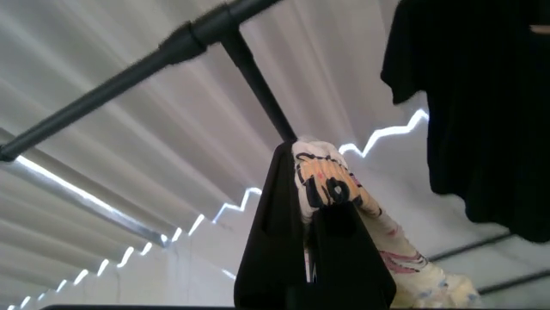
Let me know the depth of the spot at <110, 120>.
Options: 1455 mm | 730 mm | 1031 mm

1031 mm

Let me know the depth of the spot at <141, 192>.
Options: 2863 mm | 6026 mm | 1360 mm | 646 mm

1360 mm

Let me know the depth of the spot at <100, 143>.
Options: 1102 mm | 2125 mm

1102 mm

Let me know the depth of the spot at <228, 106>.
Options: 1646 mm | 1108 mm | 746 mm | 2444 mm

1108 mm

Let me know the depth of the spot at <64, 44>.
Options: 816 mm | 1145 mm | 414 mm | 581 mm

816 mm

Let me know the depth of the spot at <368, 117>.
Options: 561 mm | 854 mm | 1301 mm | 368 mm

1301 mm

